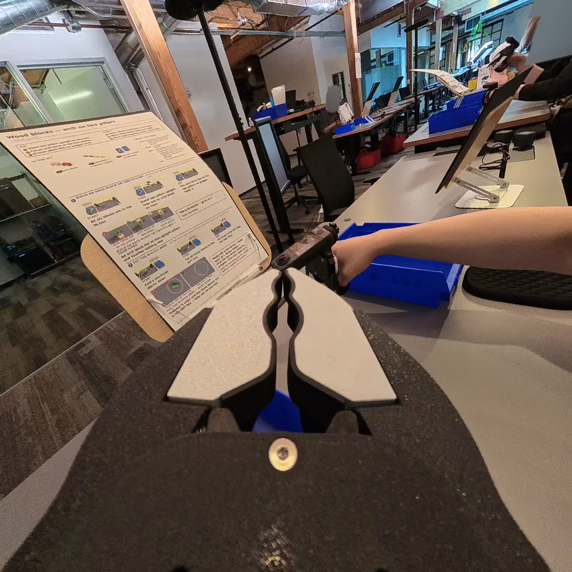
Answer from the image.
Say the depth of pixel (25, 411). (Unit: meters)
Looks like 1.704 meters.
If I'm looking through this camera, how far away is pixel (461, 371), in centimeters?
Estimated at 39.2 centimeters.
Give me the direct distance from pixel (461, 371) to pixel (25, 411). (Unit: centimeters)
It comes to 261.8 centimeters.
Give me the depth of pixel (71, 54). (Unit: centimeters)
About 281.6 centimeters.
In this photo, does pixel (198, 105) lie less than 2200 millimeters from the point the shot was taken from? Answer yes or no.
no
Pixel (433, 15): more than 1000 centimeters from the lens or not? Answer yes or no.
no
